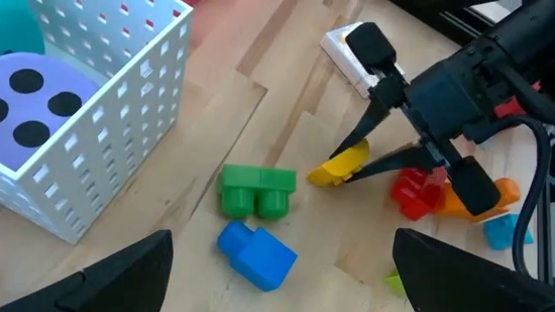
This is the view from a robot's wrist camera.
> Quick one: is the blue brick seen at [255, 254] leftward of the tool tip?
yes
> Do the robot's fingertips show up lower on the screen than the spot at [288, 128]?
yes
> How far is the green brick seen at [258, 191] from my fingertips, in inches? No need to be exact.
6 inches
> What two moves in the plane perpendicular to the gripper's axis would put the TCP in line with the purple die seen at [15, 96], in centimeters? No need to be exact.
15 centimeters left; 4 centimeters up
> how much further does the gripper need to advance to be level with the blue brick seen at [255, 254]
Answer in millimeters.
116 millimeters
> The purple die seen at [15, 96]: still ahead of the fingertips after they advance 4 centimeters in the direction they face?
yes
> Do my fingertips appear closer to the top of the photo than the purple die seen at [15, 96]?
no
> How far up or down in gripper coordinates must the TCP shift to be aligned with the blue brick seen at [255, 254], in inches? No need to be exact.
3 inches down
